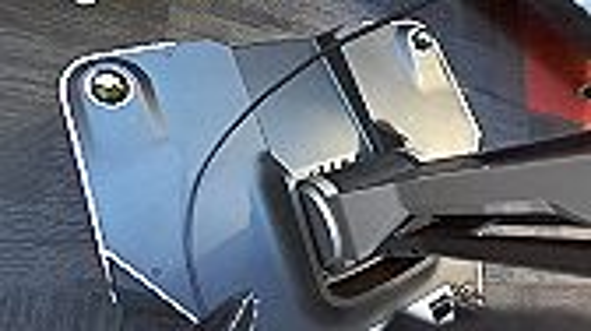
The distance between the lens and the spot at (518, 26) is 1230 millimetres.
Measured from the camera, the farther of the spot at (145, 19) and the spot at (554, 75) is the spot at (554, 75).
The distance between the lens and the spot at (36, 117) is 602 millimetres.
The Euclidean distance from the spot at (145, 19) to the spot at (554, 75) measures 1501 millimetres.
